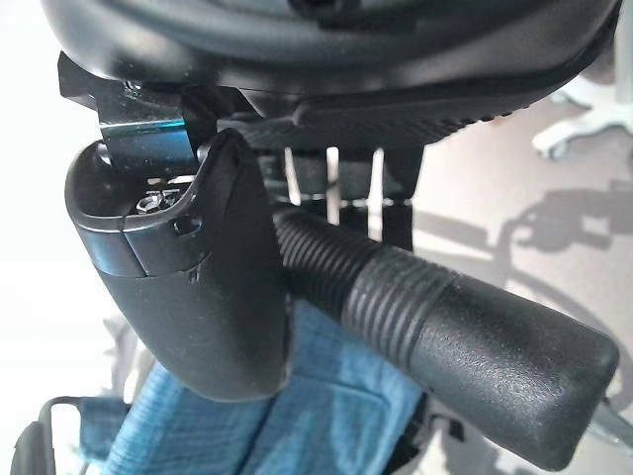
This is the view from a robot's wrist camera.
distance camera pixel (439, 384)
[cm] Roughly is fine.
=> 7 cm.
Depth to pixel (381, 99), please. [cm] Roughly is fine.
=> 6 cm.
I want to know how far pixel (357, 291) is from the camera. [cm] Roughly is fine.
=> 8 cm.
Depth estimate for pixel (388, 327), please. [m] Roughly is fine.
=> 0.07 m.
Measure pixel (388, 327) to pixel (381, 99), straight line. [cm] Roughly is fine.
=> 5 cm.
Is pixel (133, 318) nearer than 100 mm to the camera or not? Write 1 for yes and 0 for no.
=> 1
